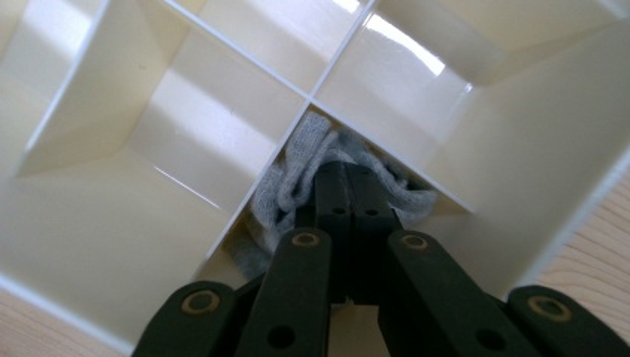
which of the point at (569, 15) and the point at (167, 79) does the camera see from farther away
The point at (167, 79)
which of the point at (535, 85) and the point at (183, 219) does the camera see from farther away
The point at (183, 219)
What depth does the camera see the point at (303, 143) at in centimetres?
9.6 cm
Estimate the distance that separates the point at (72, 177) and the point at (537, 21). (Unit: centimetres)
16.1 cm
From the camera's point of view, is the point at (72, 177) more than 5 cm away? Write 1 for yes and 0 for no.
1
